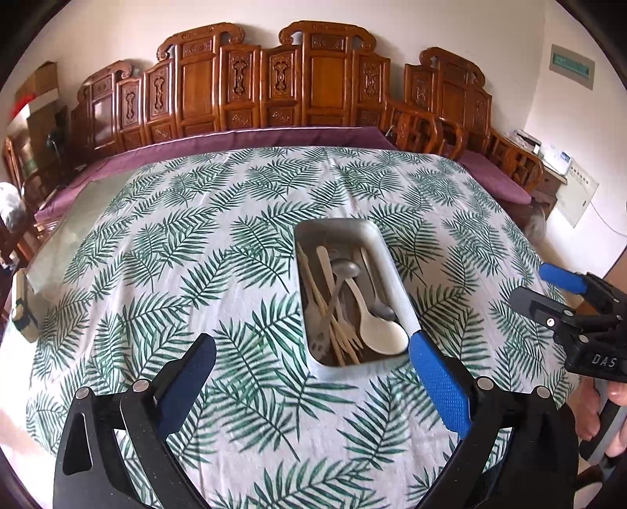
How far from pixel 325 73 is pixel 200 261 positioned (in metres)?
1.205

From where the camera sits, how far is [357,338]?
266 millimetres

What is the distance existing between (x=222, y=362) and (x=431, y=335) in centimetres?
26.3

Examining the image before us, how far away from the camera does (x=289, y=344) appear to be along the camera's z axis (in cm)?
27.0

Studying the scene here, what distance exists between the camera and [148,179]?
20.58 inches

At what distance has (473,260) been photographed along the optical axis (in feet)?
1.252

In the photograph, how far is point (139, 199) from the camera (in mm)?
456

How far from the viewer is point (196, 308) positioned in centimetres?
29.0

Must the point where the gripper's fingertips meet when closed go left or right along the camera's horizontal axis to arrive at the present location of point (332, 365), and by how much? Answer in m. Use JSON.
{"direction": "right", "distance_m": 0.021}

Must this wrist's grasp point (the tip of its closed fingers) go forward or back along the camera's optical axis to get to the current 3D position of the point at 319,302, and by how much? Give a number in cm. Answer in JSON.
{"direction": "forward", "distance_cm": 15.5}

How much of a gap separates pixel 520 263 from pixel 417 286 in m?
0.313

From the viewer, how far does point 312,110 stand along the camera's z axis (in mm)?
1089

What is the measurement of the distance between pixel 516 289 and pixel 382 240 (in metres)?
0.306

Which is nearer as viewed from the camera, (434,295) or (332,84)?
(434,295)

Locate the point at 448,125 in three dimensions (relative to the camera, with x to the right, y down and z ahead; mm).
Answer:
(561, -586, 758)

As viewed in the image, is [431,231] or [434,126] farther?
[434,126]

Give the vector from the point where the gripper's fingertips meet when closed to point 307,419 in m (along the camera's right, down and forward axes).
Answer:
(-0.006, 0.123, 0.082)

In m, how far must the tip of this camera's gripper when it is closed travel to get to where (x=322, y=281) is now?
0.192

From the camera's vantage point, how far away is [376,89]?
102.9 centimetres

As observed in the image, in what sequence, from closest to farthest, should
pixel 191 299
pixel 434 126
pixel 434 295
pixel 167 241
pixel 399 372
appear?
pixel 399 372, pixel 191 299, pixel 434 295, pixel 167 241, pixel 434 126

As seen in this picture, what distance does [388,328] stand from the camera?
10.56 inches

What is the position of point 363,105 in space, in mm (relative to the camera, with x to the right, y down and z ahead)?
(277, -879, 1085)

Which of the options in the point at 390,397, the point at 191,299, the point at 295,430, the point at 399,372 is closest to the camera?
the point at 295,430

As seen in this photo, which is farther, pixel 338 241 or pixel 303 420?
pixel 338 241

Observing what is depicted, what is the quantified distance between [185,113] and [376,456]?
4.995 ft

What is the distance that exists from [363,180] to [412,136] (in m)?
0.596

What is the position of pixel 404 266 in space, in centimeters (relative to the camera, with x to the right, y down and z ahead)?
(14.3, 0.0, 36.1)
